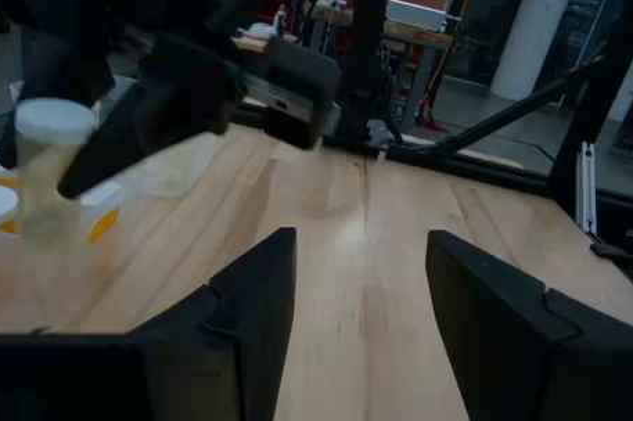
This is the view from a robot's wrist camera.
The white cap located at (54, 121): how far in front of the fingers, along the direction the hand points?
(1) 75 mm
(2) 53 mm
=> 1
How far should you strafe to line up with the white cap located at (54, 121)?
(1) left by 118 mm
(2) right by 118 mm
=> 1
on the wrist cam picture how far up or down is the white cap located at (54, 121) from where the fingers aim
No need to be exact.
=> up by 16 mm
